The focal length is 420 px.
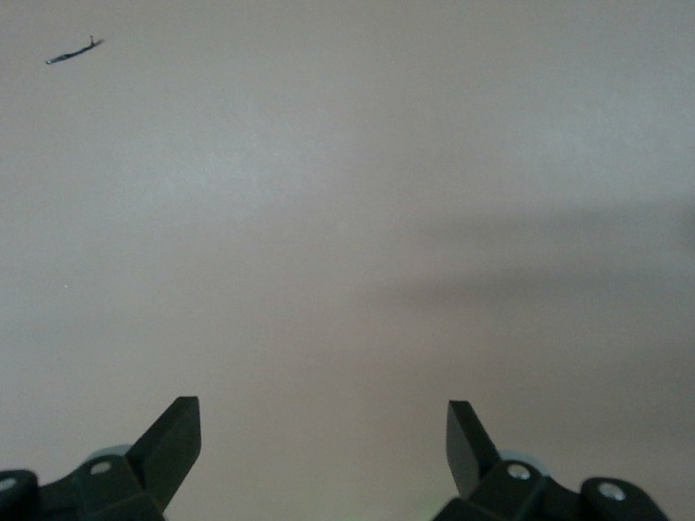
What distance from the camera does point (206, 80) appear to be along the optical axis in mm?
579

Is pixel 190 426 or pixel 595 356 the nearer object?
pixel 190 426

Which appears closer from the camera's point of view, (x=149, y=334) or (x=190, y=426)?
(x=190, y=426)

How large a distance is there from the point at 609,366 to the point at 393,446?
0.36 meters

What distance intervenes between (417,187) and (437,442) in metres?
0.40

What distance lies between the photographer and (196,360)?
65.2 cm

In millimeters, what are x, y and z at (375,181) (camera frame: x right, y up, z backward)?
(35, 119, -599)

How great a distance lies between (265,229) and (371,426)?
348 mm

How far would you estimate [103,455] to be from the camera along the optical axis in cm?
11.0

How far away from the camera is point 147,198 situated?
0.61m

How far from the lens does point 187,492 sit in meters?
0.69

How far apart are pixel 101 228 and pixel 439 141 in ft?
1.67

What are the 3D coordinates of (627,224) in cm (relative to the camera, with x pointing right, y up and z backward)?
(39.8, 5.9, -60.1)

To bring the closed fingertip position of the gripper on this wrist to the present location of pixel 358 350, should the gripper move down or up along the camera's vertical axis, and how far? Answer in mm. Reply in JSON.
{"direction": "down", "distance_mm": 67}

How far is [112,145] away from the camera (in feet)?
1.96

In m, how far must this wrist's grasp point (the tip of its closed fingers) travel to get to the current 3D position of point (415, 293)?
0.47

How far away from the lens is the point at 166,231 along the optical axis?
61.7 centimetres

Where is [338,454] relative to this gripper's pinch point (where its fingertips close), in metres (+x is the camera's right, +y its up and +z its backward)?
(-0.010, -0.242, -0.509)

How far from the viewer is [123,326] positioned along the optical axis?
25.35 inches

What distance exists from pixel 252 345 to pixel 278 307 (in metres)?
0.07

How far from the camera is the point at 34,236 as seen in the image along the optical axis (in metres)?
0.62

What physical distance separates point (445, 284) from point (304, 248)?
8.46 inches

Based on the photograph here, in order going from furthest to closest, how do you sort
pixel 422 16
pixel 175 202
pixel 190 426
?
pixel 175 202, pixel 422 16, pixel 190 426

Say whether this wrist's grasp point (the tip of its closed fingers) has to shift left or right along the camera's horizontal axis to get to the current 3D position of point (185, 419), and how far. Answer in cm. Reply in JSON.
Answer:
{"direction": "left", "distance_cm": 4.4}

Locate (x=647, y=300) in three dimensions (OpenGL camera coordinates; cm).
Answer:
(44.1, -5.2, -61.9)

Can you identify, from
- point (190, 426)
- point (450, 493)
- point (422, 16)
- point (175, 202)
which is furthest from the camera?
point (450, 493)
